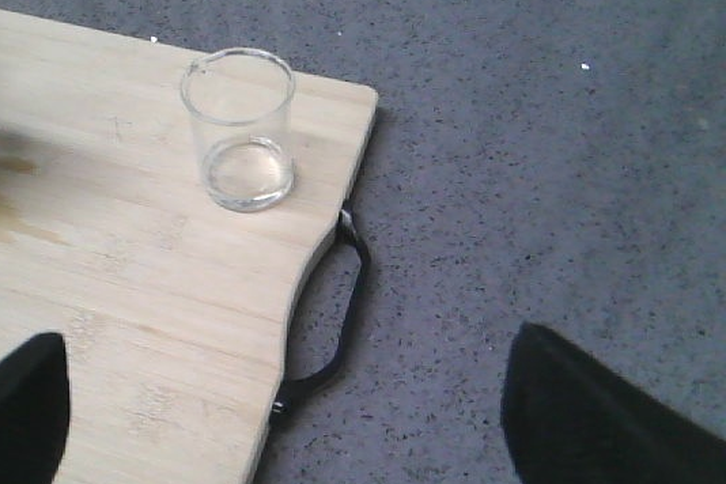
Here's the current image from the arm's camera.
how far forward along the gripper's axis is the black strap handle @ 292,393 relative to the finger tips 0.116 meters
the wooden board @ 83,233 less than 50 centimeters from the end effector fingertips Yes
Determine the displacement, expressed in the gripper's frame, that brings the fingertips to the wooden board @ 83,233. 0.095 meters left, then 0.052 meters down, then 0.182 meters forward
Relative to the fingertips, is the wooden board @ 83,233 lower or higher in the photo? Higher
